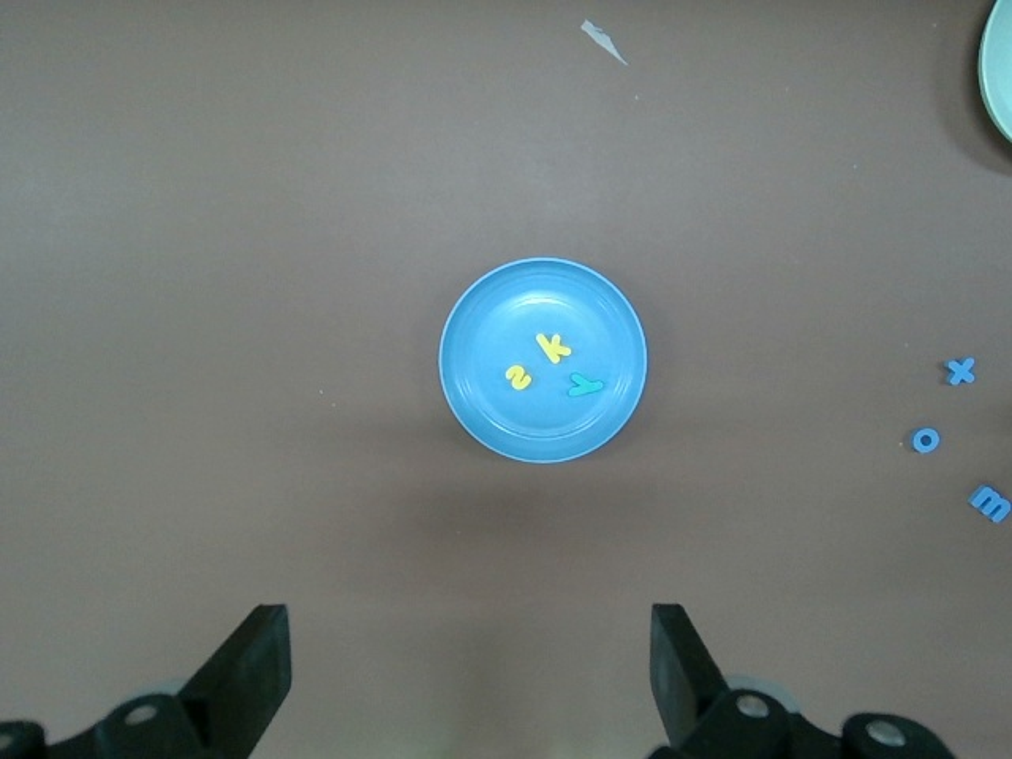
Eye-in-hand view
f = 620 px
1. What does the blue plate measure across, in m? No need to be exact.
Around 0.20 m across.
